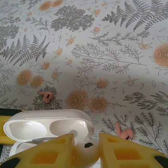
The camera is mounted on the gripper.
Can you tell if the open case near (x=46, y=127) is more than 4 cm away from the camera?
Yes

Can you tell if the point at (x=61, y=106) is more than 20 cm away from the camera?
Yes

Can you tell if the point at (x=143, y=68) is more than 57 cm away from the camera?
No

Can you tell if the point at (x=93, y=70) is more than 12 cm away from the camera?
Yes

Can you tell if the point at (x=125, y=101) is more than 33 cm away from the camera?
No

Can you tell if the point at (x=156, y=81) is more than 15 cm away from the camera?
Yes

